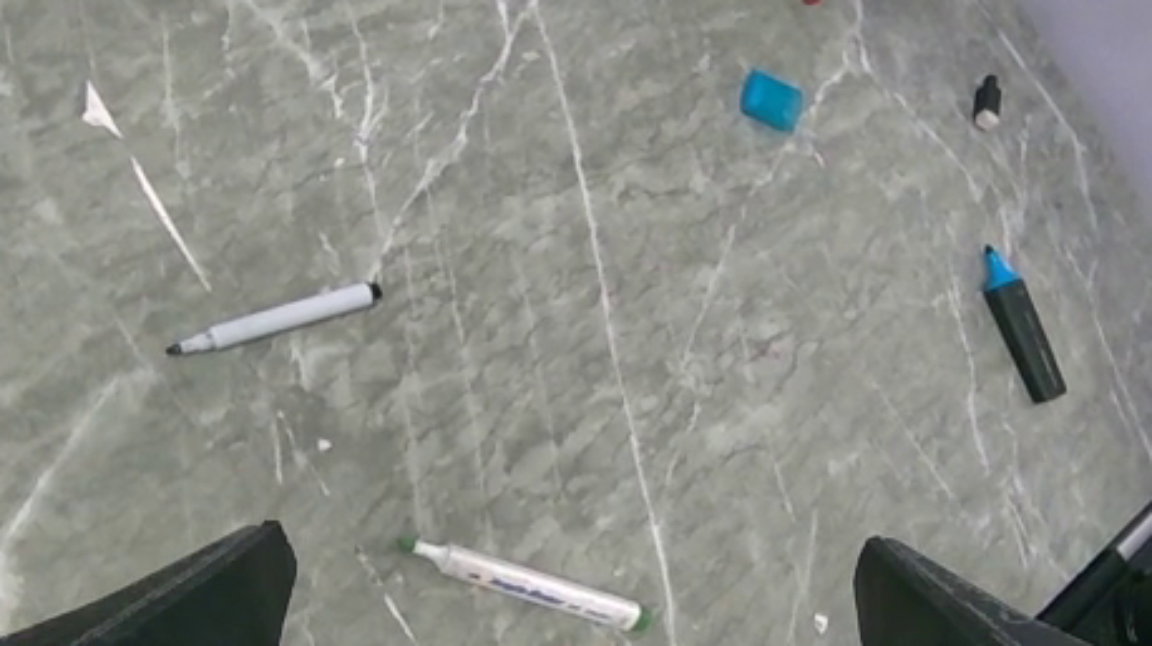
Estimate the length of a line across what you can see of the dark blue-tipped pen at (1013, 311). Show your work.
Physical size ~ 10.0 cm
Edge pixels: (986, 245), (1050, 401)
Size in pixels = sqrt((1050 - 986)**2 + (401 - 245)**2) = 169 px
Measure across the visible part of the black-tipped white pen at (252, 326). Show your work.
Physical size ~ 8.8 cm
Edge pixels: (166, 351), (381, 289)
Size in pixels = sqrt((381 - 166)**2 + (351 - 289)**2) = 224 px
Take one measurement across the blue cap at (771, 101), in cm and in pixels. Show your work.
Physical size ~ 3.7 cm
Edge pixels: (743, 87), (801, 117)
Size in pixels = sqrt((801 - 743)**2 + (117 - 87)**2) = 65 px
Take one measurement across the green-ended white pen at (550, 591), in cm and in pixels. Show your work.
Physical size ~ 10.8 cm
Edge pixels: (401, 543), (645, 622)
Size in pixels = sqrt((645 - 401)**2 + (622 - 543)**2) = 256 px
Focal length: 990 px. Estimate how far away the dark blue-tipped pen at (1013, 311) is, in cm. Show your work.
Distance = focal length * physical size / size in pixels = 990 * 10.0 / 169 = 58.6 cm
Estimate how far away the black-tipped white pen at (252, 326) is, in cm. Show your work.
Distance = focal length * physical size / size in pixels = 990 * 8.8 / 224 = 38.9 cm
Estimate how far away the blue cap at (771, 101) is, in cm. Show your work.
Distance = focal length * physical size / size in pixels = 990 * 3.7 / 65 = 56.4 cm
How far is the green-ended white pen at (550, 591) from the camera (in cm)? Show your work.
Distance = focal length * physical size / size in pixels = 990 * 10.8 / 256 = 41.8 cm
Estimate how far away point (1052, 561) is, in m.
0.55
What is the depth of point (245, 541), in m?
0.14
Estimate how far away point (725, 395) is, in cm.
48.5
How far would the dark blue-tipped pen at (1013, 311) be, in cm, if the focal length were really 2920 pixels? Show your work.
Distance = focal length * physical size / size in pixels = 2920 * 10.0 / 169 = 172.8 cm
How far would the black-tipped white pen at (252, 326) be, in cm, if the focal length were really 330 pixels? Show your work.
Distance = focal length * physical size / size in pixels = 330 * 8.8 / 224 = 13.0 cm
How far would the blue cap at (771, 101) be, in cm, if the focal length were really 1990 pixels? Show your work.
Distance = focal length * physical size / size in pixels = 1990 * 3.7 / 65 = 113.3 cm
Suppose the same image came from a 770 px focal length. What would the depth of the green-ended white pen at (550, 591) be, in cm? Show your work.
Distance = focal length * physical size / size in pixels = 770 * 10.8 / 256 = 32.5 cm
